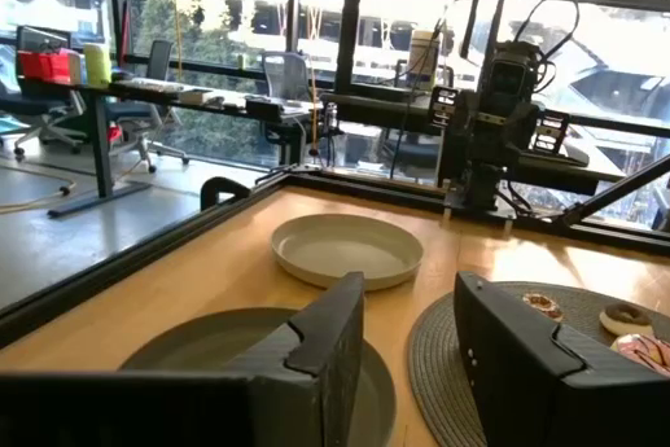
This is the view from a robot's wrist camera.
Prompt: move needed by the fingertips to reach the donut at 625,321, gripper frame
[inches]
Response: 9.8 inches right, 7.6 inches down and 10.8 inches forward

